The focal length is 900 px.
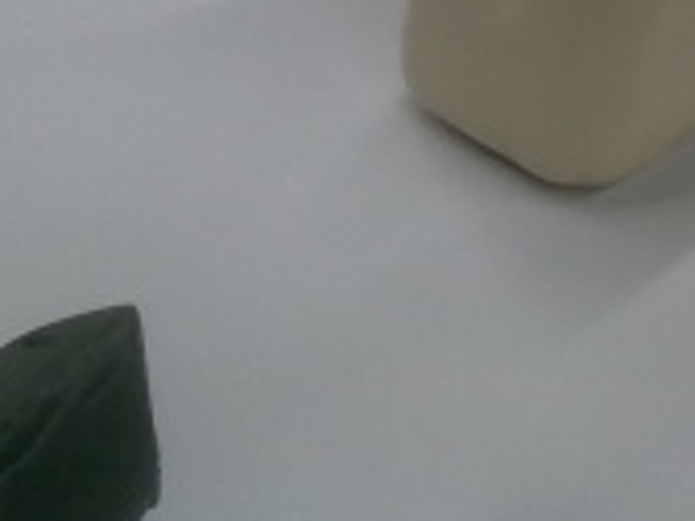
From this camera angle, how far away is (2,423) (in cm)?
7.4

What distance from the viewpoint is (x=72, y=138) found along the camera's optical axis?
26.2 centimetres

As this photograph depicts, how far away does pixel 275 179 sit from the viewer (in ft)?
0.818

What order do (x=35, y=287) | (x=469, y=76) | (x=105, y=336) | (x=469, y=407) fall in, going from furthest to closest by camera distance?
(x=469, y=76)
(x=35, y=287)
(x=469, y=407)
(x=105, y=336)

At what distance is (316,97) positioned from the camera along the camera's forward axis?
0.923 ft

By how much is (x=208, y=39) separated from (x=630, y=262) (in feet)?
0.522

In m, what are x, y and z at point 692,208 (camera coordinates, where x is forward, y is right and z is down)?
(0.244, 0.098, -0.015)

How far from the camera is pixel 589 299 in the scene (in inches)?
8.52

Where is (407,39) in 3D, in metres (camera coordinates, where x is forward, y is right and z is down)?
(0.255, 0.018, -0.062)

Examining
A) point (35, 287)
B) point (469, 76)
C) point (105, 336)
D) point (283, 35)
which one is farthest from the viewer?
point (283, 35)

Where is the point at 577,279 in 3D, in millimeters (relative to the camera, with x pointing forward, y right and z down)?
(222, 58, 5)

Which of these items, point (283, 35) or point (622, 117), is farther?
point (283, 35)

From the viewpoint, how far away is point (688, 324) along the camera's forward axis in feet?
0.689

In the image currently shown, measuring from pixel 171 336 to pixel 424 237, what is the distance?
0.224ft

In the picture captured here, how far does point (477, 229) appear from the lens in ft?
0.772

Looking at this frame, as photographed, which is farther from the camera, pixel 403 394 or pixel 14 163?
pixel 14 163

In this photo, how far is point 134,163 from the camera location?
254 mm

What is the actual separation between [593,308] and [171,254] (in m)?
0.104

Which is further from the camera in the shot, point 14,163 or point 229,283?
point 14,163

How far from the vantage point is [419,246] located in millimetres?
230

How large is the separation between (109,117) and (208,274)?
0.074m

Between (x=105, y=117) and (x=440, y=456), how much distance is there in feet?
0.484

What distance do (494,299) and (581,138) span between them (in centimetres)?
5.0
